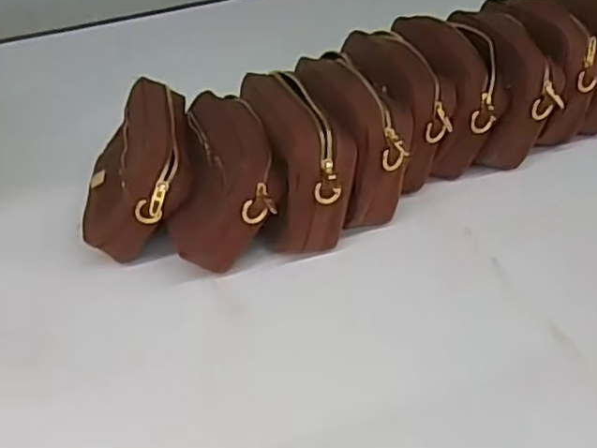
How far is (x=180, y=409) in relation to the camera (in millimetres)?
519

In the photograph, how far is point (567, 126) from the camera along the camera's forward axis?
71.7 cm

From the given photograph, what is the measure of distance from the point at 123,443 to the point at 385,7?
1.233 metres

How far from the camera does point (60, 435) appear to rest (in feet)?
1.654

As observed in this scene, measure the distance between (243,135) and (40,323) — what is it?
24.5cm

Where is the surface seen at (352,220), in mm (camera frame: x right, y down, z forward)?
(51, -3, 629)

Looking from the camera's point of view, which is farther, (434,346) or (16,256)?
(16,256)

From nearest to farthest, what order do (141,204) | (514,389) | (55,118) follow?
(514,389) → (141,204) → (55,118)

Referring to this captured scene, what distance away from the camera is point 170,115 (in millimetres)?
648

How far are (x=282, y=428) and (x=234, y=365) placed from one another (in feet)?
0.247

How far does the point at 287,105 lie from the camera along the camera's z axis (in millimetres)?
605

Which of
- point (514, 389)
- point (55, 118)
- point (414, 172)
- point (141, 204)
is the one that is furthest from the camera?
point (55, 118)

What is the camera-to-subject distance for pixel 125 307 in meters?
0.604

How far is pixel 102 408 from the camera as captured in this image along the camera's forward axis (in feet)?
1.721

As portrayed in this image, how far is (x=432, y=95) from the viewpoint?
63.2cm

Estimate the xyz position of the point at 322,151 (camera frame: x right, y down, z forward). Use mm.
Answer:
(21, -62, 578)

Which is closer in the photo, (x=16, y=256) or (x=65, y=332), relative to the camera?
(x=65, y=332)

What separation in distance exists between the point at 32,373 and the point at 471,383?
1.157 feet

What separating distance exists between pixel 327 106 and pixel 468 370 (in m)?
0.261

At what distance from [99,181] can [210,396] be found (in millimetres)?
288

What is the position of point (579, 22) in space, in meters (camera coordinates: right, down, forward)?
(0.295, -0.212, 0.702)

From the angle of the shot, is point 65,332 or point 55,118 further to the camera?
point 55,118

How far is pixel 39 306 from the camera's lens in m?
0.615
